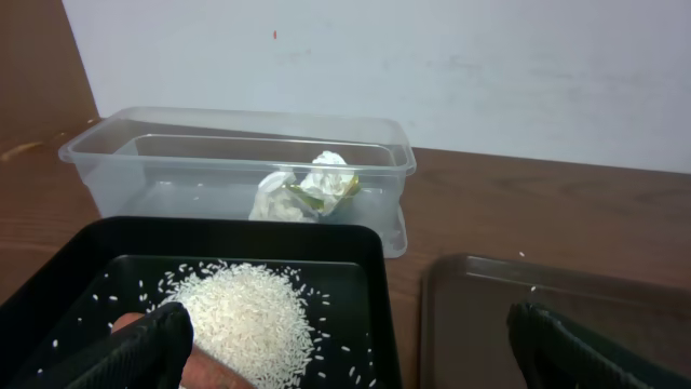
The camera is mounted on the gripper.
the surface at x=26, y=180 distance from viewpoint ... 0.469 m
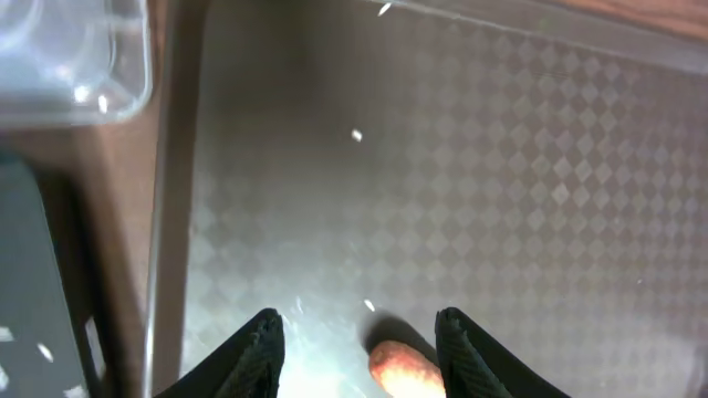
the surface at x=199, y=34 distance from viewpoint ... 0.179 m
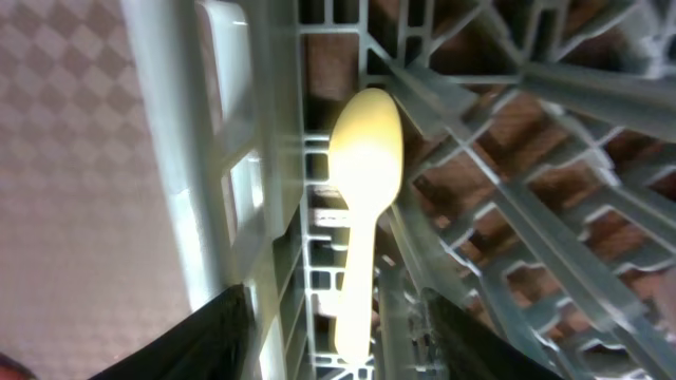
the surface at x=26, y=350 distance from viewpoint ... 0.246 m
